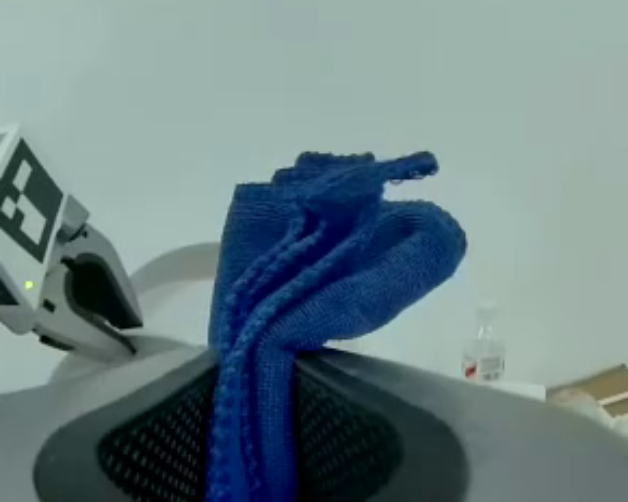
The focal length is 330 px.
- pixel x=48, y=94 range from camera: 70.2 cm
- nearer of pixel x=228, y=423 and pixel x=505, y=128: pixel x=228, y=423
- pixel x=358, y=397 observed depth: 8.0 cm
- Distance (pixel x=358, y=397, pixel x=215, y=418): 4.5 cm
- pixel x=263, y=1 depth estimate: 67.8 cm
